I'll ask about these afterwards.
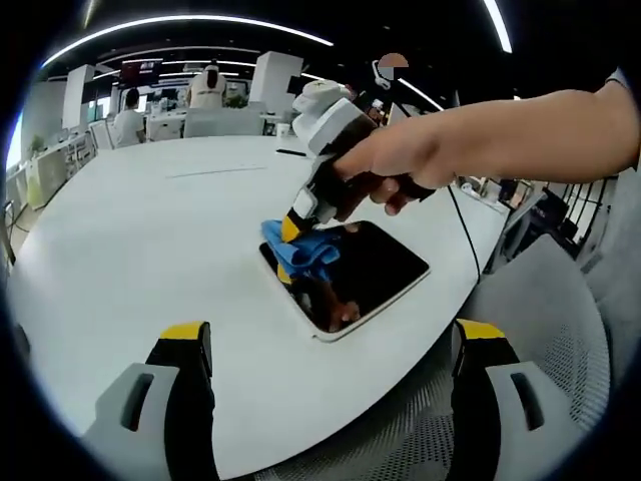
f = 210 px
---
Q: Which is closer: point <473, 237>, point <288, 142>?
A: It's point <473, 237>.
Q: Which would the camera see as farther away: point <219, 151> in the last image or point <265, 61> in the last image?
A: That's point <265, 61> in the last image.
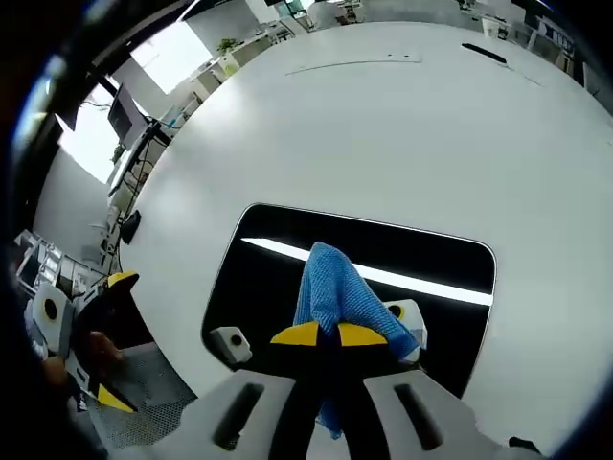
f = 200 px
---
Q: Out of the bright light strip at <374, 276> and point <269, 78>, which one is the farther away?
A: The farther one is point <269, 78>.
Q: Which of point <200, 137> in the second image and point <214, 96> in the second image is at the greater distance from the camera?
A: Point <214, 96> in the second image is the farther one.
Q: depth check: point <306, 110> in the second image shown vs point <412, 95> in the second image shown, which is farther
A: Looks like point <306, 110> in the second image shown.
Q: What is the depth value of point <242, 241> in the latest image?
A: It's about 18.7 centimetres away.
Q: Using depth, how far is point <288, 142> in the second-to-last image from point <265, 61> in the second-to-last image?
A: Close to 443.8 centimetres.
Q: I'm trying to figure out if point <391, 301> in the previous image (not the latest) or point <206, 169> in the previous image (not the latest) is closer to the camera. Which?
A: It's point <391, 301> in the previous image (not the latest).
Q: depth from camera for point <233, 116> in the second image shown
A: About 34.9 centimetres from the camera.
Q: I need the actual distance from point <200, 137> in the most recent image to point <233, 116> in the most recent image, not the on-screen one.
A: About 10.3 centimetres apart.
